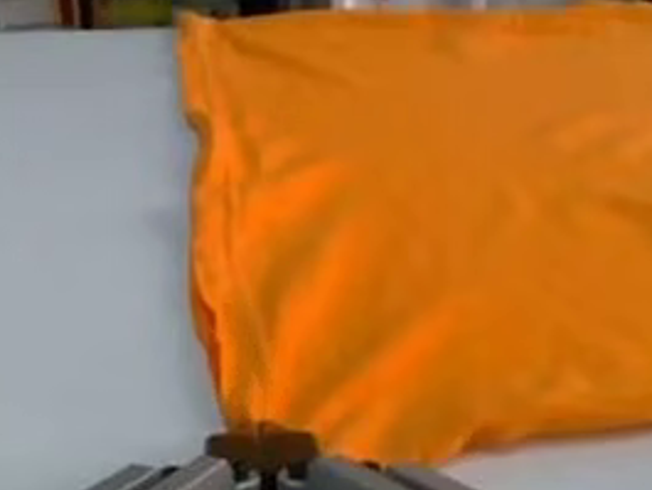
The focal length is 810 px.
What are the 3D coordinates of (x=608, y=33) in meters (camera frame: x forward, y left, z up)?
(0.599, -0.196, 0.149)

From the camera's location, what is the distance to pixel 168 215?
13.62 inches

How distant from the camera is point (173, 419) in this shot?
9.40 inches

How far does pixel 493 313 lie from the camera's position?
294 millimetres

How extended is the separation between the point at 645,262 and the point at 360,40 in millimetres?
293

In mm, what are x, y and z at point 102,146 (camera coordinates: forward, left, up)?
(405, 116, 51)

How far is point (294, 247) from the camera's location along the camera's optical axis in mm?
324

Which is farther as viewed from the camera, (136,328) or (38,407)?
(136,328)

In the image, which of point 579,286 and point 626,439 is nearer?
point 626,439

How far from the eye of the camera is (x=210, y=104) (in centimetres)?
44.4

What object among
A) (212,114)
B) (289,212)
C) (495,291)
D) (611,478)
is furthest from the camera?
(212,114)

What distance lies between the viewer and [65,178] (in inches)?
14.68

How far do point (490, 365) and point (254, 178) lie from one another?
0.152m

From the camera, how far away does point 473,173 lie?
0.392 meters

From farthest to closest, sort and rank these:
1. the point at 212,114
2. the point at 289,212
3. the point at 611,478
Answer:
the point at 212,114 > the point at 289,212 > the point at 611,478

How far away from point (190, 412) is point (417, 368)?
7.4 cm

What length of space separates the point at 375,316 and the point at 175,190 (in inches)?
4.99

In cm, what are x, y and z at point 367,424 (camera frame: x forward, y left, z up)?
(24.0, -1.1, -5.2)

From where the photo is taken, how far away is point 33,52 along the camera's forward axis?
0.534 metres

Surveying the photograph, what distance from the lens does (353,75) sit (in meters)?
0.502

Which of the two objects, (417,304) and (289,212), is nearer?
(417,304)

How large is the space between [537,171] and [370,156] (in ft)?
0.257

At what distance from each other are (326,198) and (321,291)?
73 mm
